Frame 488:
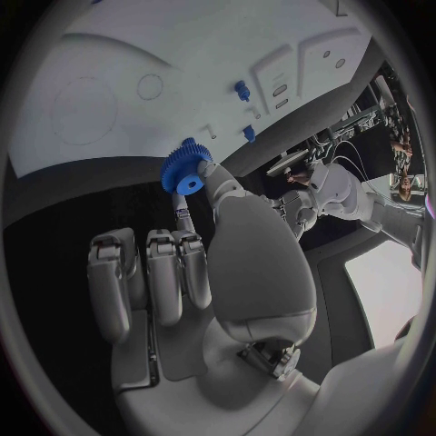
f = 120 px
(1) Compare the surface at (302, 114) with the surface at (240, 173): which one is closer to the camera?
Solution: The surface at (302, 114).
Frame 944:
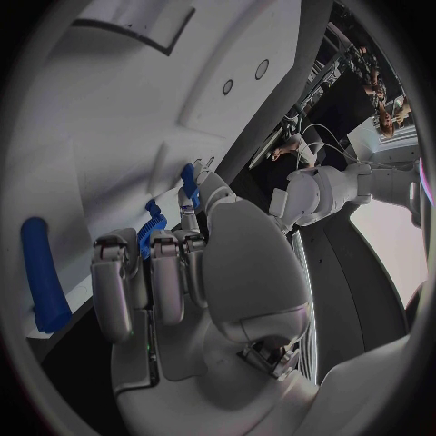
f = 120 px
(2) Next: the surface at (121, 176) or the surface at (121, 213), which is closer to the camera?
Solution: The surface at (121, 176).
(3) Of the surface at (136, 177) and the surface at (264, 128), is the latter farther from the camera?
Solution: Yes.
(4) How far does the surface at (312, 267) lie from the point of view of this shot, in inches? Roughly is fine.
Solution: Approx. 65 inches.
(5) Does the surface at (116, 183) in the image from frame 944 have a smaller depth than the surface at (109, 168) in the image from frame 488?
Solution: Yes.
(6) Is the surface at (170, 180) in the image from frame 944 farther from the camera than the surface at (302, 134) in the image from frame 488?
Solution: No.
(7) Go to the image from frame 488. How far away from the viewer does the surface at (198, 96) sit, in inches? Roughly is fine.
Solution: Approx. 4 inches.
